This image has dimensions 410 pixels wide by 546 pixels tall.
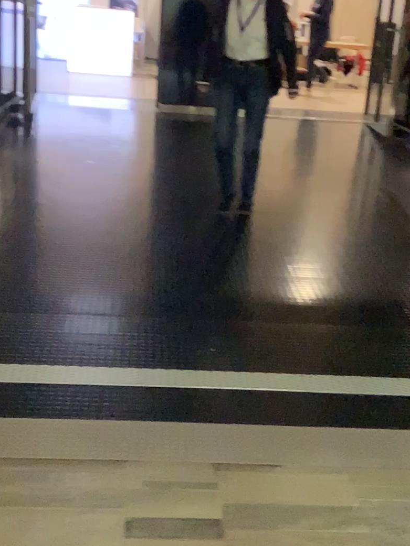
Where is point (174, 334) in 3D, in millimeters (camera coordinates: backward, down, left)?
(-3851, 286, 142)

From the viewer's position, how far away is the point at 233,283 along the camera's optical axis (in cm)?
454

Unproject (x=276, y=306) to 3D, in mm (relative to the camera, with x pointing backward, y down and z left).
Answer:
(-4257, 176, -369)

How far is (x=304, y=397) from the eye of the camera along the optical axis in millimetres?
3369

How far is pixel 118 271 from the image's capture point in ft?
14.9

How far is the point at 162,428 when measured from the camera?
311 centimetres

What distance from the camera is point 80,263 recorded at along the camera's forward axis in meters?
4.62

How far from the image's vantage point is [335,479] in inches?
113

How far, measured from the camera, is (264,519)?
103 inches

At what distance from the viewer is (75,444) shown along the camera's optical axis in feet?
9.71

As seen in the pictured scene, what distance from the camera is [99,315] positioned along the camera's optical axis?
4.00 m
